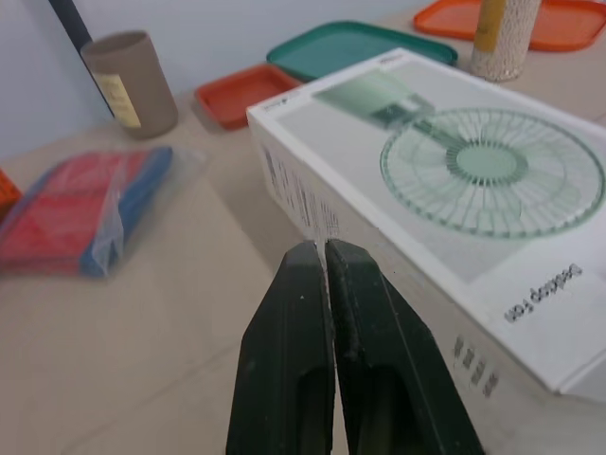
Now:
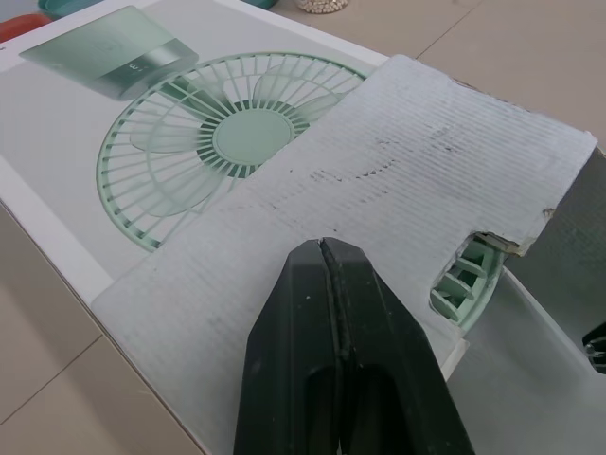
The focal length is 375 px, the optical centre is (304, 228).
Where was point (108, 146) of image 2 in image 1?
[385, 157]
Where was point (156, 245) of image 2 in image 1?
[430, 218]
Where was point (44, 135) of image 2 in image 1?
[340, 146]
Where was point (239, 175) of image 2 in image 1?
[479, 183]
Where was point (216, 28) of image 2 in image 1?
[444, 89]
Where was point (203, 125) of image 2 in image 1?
[447, 150]
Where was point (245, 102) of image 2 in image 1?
[476, 140]
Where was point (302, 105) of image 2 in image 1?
[520, 146]
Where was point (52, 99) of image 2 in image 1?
[339, 125]
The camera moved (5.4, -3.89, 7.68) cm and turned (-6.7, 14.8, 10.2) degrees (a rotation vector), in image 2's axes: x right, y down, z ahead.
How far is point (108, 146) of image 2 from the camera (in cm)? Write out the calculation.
Same point in image 1: (385, 157)
Lens distortion: small
With the camera's turn undone = (385, 157) rotated by (6.7, -14.8, -10.2) degrees = (270, 107)
Parallax in x = 270 − 108 = 162 px
Pixels from centre = 270 − 304 = -34 px
Depth = (focal length × move right − pixels from centre × move ahead) ÷ parallax = (375 × 5.4 − (-34) × 7.68) ÷ 162 = (2025 − (-261.12)) ÷ 162 = 2286.12 ÷ 162 = 14.1 cm
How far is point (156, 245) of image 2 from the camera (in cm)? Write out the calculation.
Same point in image 1: (430, 218)
Lens distortion: small
With the camera's turn undone = (430, 218) rotated by (6.7, -14.8, -10.2) degrees = (323, 162)
Parallax in x = 323 − 156 = 167 px
Pixels from centre = 323 − 304 = 19 px
Depth = (focal length × move right − pixels from centre × move ahead) ÷ parallax = (375 × 5.4 − 19 × 7.68) ÷ 167 = (2025 − 145.92) ÷ 167 = 1879.08 ÷ 167 = 11.3 cm
